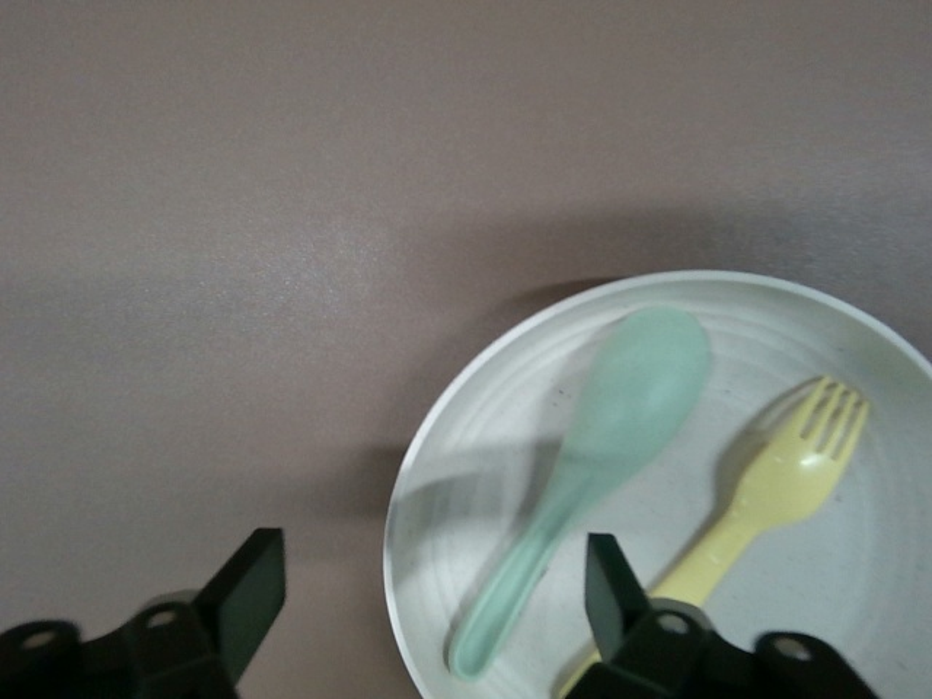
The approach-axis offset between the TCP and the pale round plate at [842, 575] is 3.9 cm.
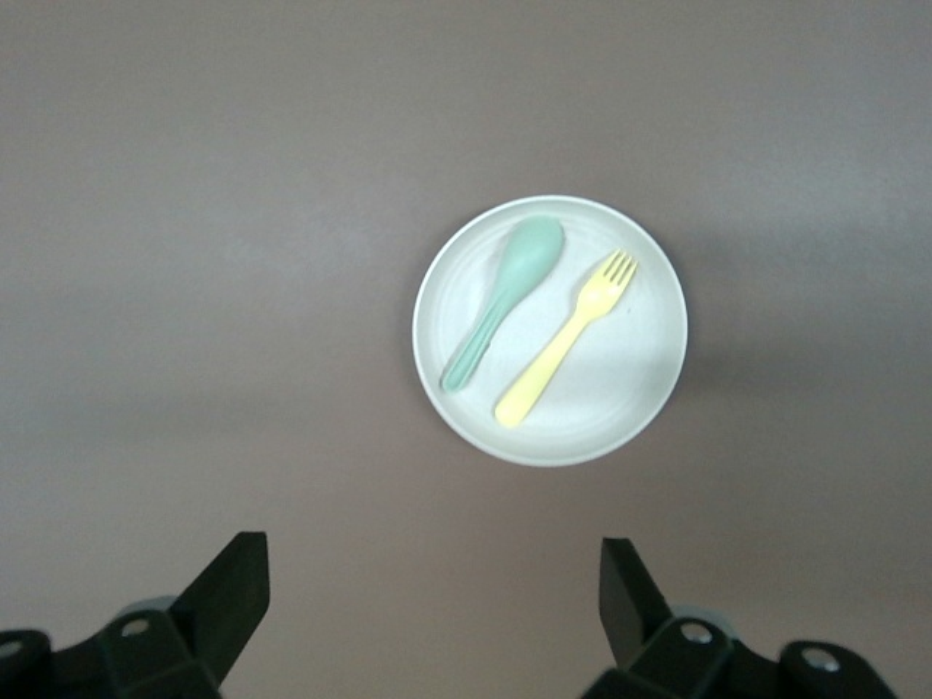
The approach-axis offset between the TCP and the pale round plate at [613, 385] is 27.6 cm.
